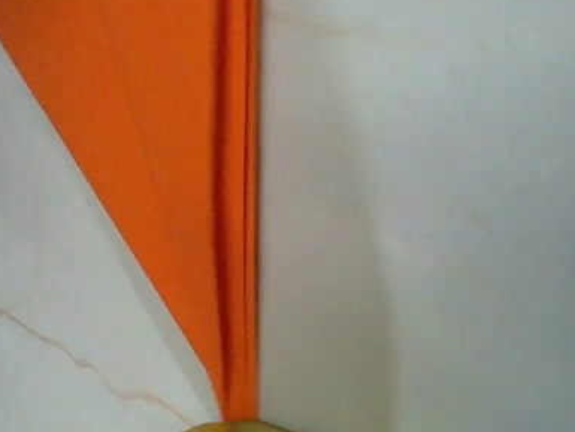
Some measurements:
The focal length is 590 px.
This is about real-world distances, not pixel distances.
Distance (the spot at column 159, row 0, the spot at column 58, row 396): 9.1 cm
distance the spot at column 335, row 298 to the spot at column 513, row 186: 2.6 cm
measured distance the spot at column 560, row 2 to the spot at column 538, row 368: 3.5 cm
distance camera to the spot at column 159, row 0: 8.0 cm
